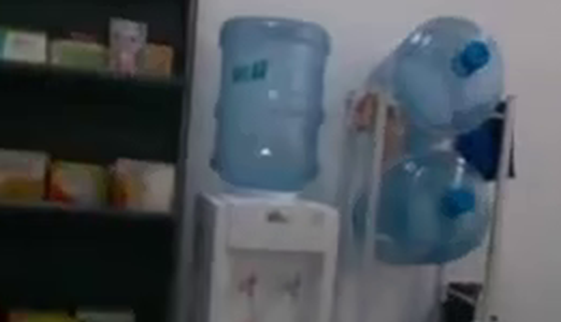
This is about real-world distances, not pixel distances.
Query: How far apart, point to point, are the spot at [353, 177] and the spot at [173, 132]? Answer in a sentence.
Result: I get 1.6 ft.
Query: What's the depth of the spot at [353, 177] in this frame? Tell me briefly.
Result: Estimated at 6.2 ft.
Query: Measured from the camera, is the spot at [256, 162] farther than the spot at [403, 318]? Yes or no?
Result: No
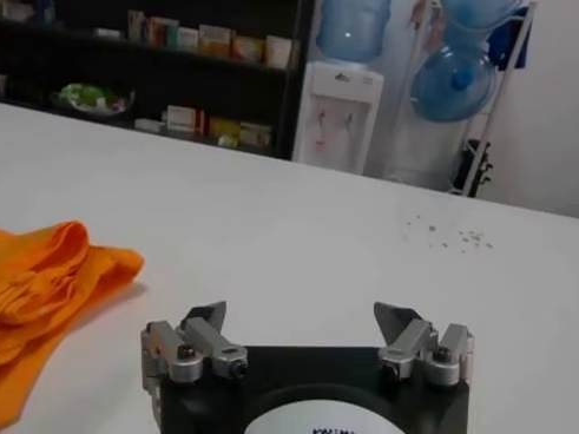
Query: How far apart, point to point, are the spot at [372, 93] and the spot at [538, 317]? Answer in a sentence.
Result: I get 4.0 ft.
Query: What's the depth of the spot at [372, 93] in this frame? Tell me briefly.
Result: Estimated at 4.8 ft.
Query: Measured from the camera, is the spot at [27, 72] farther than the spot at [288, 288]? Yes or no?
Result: Yes
